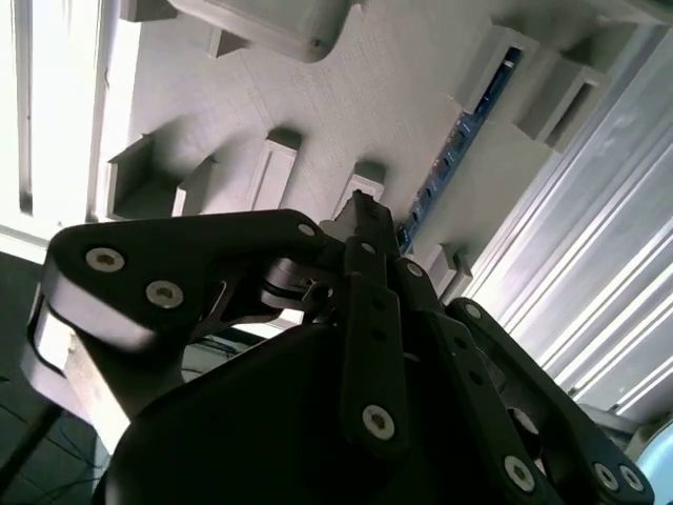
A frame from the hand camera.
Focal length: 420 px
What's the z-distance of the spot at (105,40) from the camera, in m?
The depth is 0.201 meters.
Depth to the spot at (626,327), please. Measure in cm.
The depth is 27.6 centimeters.
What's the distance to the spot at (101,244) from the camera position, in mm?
It's roughly 79 millimeters from the lens.
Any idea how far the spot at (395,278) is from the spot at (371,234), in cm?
About 2.0 centimeters.
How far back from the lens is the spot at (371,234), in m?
0.137 meters or so.
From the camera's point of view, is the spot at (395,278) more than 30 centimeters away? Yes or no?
no
